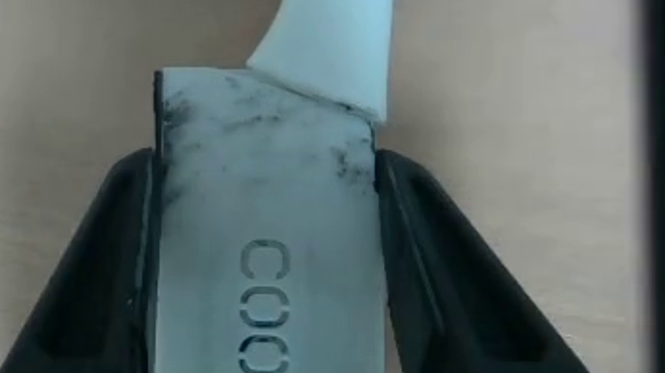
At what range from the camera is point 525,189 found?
0.17m

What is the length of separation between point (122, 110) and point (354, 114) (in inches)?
2.46

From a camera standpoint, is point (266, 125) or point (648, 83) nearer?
point (266, 125)

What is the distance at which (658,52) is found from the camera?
189 mm

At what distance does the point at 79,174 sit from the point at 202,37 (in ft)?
0.16

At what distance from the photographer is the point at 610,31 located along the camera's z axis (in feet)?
0.62

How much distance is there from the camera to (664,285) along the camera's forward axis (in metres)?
0.17

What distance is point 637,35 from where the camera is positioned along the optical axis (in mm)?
190

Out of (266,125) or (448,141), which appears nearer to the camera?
(266,125)

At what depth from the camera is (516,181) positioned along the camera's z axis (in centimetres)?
17.2

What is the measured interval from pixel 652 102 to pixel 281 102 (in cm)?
11.0

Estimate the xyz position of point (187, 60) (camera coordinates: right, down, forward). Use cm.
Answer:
(-3.9, -3.3, 16.3)

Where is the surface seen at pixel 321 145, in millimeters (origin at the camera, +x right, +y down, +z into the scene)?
(-3, -8, 128)

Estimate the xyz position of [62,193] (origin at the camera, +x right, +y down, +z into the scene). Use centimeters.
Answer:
(-6.7, 0.2, 14.8)

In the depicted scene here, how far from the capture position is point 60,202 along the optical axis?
147mm

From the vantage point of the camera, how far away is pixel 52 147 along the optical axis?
0.493ft

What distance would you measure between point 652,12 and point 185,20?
130mm

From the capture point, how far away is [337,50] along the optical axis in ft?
0.44

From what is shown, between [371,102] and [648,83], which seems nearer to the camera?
[371,102]

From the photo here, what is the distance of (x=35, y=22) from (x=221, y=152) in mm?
76

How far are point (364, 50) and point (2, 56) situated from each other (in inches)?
3.71
